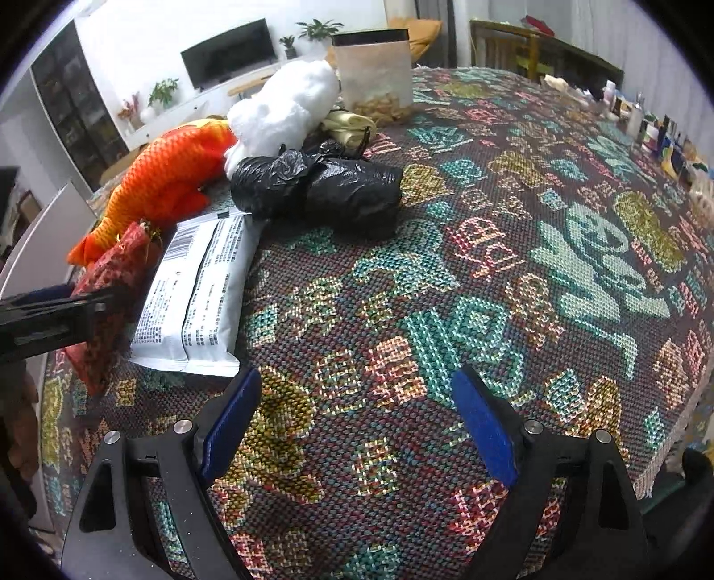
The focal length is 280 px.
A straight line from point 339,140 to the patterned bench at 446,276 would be 6.1 inches long.
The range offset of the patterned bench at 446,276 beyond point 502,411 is 2.3 inches.
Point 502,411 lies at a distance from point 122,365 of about 8.2 inches.
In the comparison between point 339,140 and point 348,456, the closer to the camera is point 348,456.
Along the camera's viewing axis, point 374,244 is 5.9 inches out.
